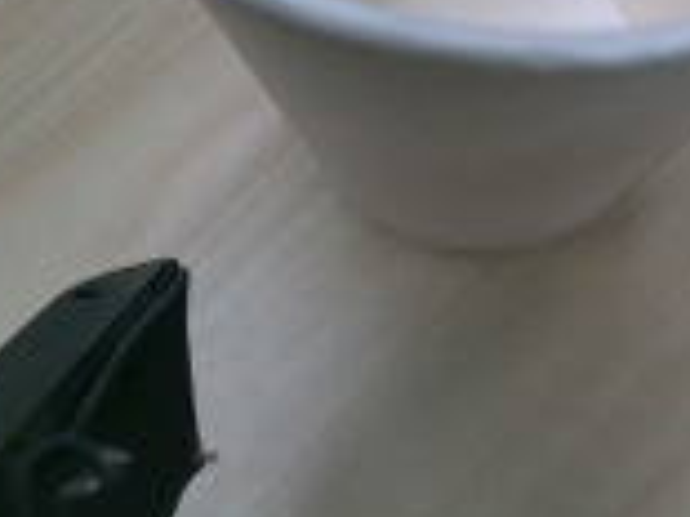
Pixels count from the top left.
Q: Would the spot at (331, 501) be more than 90 millimetres from the camera in this shot?
A: yes
Q: What's the distance to the spot at (60, 265) from the camera position?
A: roughly 174 millimetres
Q: How far off is the spot at (331, 501) from the spot at (135, 100)?
A: roughly 79 millimetres
